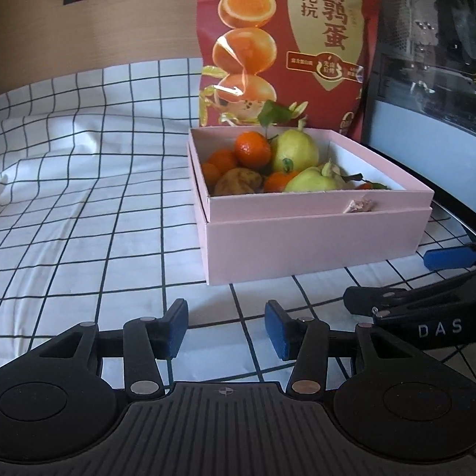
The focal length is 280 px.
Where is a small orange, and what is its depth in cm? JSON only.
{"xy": [251, 146], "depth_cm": 28.8}
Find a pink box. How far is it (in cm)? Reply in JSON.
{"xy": [255, 237], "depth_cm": 17.1}
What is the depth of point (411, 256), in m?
0.216
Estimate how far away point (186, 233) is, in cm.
24.3
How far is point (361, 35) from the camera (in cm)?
26.8
